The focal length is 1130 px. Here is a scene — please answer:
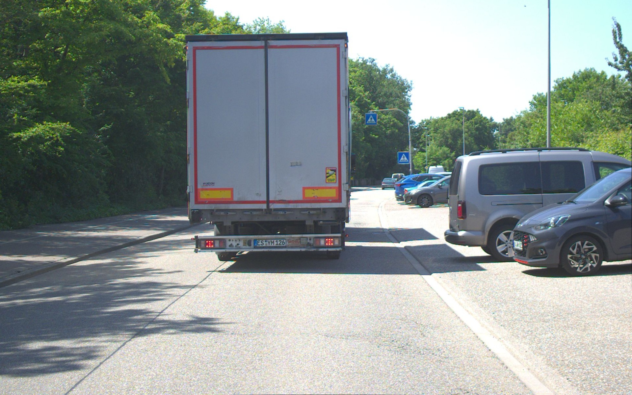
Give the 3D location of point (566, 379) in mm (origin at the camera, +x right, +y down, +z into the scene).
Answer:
(1922, 1409, 8606)

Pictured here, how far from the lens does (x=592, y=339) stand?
10176mm

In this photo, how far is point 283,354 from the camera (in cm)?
964

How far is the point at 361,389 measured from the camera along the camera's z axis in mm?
8068

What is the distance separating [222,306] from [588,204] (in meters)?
5.73

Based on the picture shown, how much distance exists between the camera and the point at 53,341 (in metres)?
10.6

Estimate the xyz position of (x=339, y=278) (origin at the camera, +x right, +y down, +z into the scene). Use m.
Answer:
(0.38, 1.25, 16.69)

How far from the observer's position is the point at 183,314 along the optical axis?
40.1 feet

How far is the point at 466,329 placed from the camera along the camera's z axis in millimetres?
11245

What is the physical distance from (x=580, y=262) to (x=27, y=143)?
69.7 ft

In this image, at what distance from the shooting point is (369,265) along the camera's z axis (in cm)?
1888

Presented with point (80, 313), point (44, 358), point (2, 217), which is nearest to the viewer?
point (44, 358)

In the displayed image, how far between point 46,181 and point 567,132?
80.6 feet

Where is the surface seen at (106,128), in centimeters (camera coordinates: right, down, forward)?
(-882, -274, 4792)

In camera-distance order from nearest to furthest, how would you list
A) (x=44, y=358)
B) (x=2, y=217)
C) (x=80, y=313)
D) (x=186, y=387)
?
1. (x=186, y=387)
2. (x=44, y=358)
3. (x=80, y=313)
4. (x=2, y=217)

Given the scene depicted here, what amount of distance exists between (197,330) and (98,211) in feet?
98.1

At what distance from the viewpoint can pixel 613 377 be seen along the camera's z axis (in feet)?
27.7

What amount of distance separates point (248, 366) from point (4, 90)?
26400 millimetres

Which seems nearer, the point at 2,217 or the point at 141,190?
the point at 2,217

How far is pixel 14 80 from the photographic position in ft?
109

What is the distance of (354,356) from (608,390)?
2.33m

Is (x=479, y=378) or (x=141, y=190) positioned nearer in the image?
(x=479, y=378)
